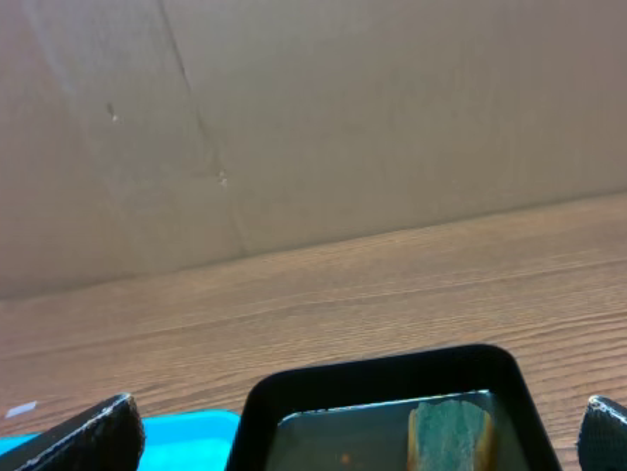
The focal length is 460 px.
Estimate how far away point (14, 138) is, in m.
0.572
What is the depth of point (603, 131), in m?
0.586
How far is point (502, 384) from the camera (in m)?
0.318
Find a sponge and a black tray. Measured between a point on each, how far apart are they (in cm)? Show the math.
Sponge: pixel (451, 425), depth: about 27.7 cm
Black tray: pixel (320, 443), depth: about 32.4 cm
Gap across the image: about 8.9 cm
Depth gap = 32.4 - 27.7 = 4.7 cm
Straight-line distance = sqrt(gap across the image^2 + depth gap^2) = sqrt(8.9^2 + 4.7^2) = 10.1 cm
